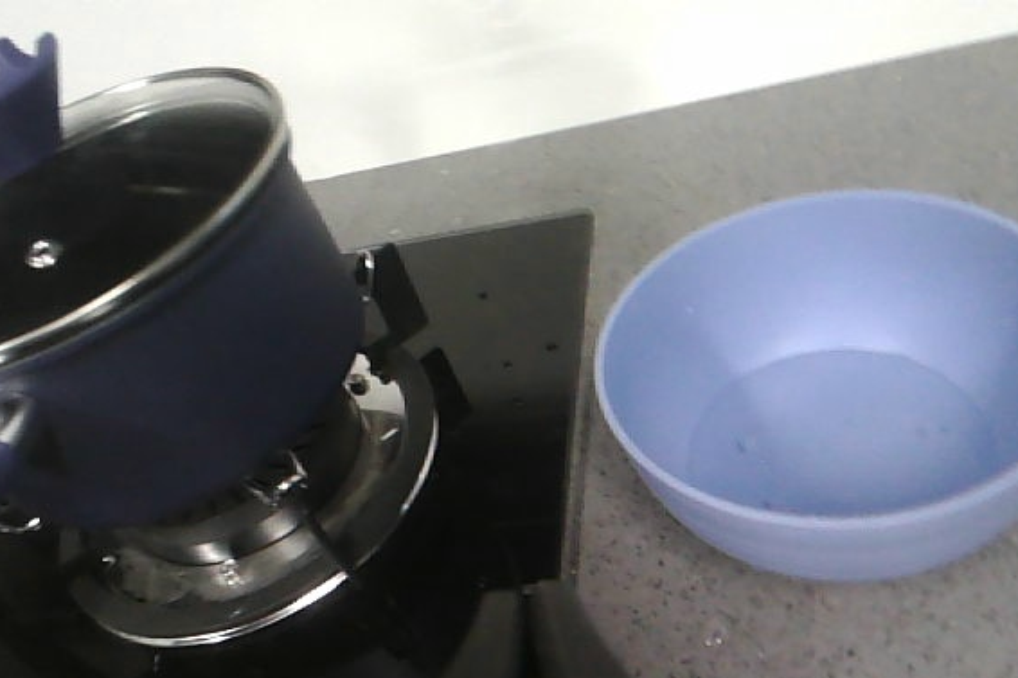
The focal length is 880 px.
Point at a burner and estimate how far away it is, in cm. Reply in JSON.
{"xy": [209, 576], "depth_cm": 35.9}
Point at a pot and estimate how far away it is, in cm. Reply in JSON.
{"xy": [157, 304], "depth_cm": 26.3}
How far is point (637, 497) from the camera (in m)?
0.345
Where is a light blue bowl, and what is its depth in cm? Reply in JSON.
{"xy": [848, 378], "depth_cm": 34.2}
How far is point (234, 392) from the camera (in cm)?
29.3
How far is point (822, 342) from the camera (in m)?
0.351
